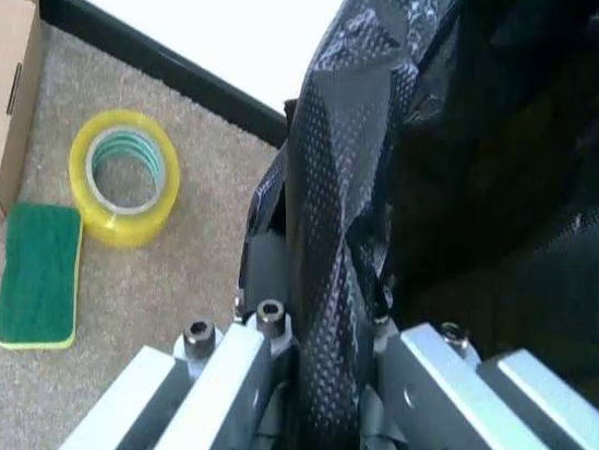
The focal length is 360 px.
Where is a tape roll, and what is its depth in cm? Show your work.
Pixel: (110, 132)
Edge pixels: (70, 178), (179, 178)
Apparent span = 179 - 70 = 109 px
True span: about 11.8 cm
Distance = focal length * true span / apparent span = 360 * 11.8 / 109 = 39.0 cm
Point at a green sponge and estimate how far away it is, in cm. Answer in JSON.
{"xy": [35, 311], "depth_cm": 34.9}
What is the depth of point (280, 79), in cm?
47.2
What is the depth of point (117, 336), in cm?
39.7
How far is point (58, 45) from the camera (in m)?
0.457
